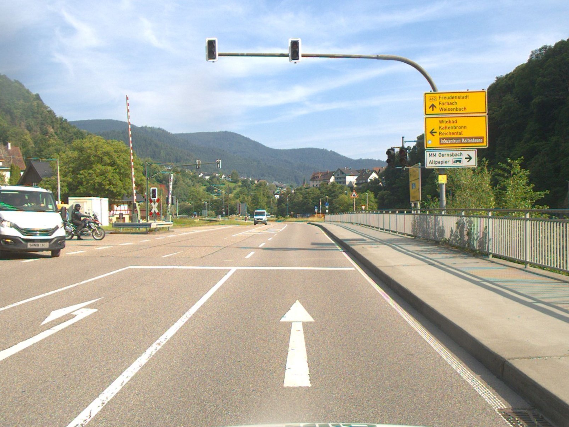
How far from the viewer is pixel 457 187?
2194 centimetres

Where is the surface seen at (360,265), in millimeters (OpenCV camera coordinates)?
(2149, 1401, 16260)

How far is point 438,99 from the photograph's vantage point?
793 inches

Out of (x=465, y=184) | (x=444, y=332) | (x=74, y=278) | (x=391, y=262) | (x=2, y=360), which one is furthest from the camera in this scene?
(x=465, y=184)

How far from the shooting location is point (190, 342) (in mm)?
6864

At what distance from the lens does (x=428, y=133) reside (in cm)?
2016

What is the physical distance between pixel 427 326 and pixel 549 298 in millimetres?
2100

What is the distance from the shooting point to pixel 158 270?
1478cm

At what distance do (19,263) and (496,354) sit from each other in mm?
15210

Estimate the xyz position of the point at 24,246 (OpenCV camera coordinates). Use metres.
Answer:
(-7.88, 0.95, 17.64)

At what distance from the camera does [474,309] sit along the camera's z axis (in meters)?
7.87

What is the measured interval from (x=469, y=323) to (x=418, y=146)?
13.9 metres

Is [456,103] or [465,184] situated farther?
[465,184]

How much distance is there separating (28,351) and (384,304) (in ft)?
18.1

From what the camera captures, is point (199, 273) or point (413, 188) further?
point (413, 188)

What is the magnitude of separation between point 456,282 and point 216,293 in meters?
4.51

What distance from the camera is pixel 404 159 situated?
20.1 metres

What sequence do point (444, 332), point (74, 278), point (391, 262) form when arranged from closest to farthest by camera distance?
point (444, 332)
point (74, 278)
point (391, 262)

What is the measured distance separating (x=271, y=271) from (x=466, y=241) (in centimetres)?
608

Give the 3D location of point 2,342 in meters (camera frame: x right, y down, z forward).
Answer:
(-3.31, 1.44, 6.85)

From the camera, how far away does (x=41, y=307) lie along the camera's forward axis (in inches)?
368

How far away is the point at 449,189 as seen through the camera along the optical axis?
2209 cm

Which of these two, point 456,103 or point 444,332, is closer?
point 444,332
